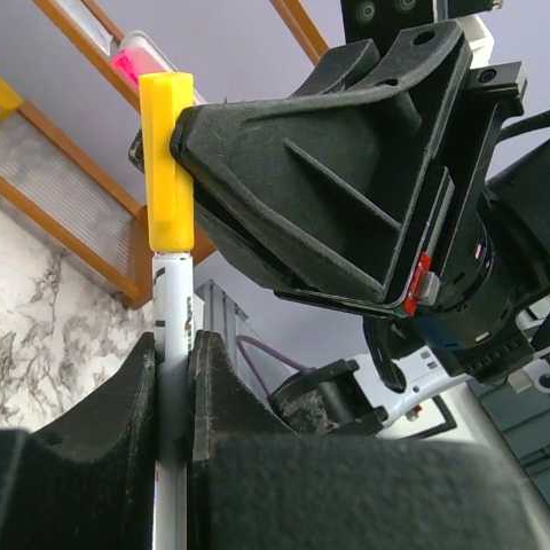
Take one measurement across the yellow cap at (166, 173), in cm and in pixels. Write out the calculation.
Real size ≈ 4.0 cm
Endpoints: (166, 72), (167, 251)
Apparent size = sqrt((167 - 166)^2 + (251 - 72)^2) = 179 px
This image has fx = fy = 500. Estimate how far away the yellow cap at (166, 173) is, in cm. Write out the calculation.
Depth = focal length * real size / apparent size = 500 * 4.0 / 179 = 11.2 cm
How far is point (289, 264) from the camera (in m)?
0.144
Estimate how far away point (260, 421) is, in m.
0.081
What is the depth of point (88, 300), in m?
0.462
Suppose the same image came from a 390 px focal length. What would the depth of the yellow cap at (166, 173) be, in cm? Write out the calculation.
Depth = focal length * real size / apparent size = 390 * 4.0 / 179 = 8.7 cm
